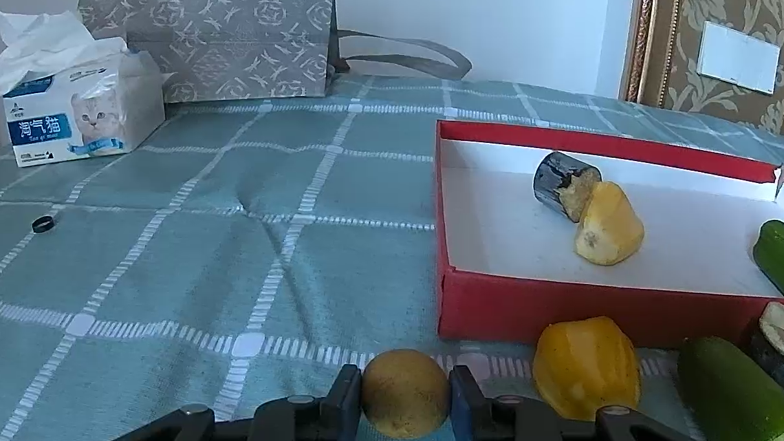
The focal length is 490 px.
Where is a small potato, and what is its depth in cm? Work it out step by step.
Position in the image: (403, 383)
Edge pixels: (405, 349), (405, 438)
Size in the image = 438 − 349 = 89 px
True size ≈ 2.6 cm
Depth = focal length × true size ÷ size in the image = 490 × 2.6 ÷ 89 = 14.3 cm
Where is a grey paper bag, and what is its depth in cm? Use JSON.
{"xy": [231, 39], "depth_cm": 42.7}
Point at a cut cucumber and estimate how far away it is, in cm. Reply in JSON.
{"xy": [745, 416], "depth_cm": 13.2}
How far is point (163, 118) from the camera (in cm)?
41.6
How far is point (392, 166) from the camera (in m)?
0.342
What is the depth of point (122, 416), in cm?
15.0
